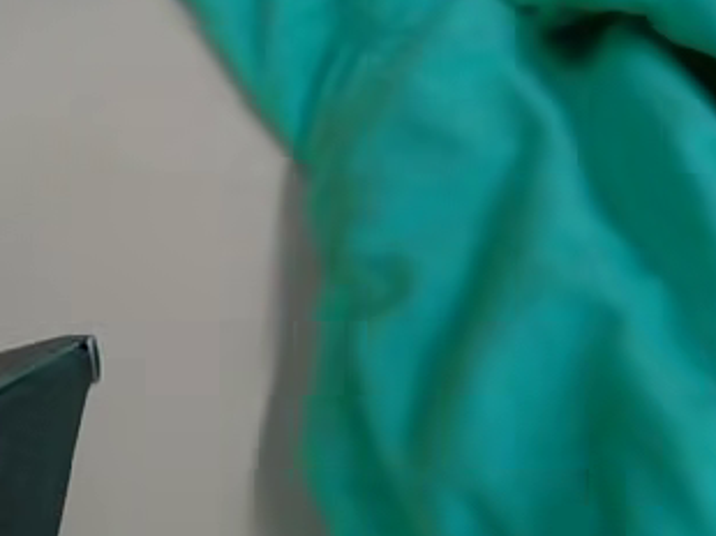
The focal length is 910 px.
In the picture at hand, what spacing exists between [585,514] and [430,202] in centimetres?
8.9

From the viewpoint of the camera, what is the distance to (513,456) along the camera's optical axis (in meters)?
0.162

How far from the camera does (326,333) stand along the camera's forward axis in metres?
0.189

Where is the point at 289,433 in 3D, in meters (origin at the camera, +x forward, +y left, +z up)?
(0.173, 0.013, -0.031)

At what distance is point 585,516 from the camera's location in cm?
15.4

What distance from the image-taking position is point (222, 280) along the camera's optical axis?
0.649 ft

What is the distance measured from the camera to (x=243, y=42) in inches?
10.33

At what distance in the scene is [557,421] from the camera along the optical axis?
6.64 inches

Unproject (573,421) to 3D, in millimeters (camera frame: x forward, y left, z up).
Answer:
(169, -41, -29)

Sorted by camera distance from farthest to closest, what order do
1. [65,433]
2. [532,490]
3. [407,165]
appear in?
[407,165] → [532,490] → [65,433]

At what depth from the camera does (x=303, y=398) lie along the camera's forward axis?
0.179 metres

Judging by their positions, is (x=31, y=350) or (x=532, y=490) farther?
(x=532, y=490)

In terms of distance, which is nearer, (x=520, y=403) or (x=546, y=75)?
(x=520, y=403)

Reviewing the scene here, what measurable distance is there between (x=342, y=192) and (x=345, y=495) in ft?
0.267

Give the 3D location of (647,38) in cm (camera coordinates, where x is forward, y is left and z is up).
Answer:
(27.6, -8.9, 7.0)

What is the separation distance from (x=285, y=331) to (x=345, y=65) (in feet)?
0.344

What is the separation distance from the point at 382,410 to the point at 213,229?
6.4 centimetres

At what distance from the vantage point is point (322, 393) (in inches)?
6.91

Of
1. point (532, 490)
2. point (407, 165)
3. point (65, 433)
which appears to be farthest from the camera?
point (407, 165)

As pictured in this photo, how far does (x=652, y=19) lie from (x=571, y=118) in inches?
1.64

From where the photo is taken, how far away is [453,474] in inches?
6.28

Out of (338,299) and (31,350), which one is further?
(338,299)

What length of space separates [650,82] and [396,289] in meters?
0.116
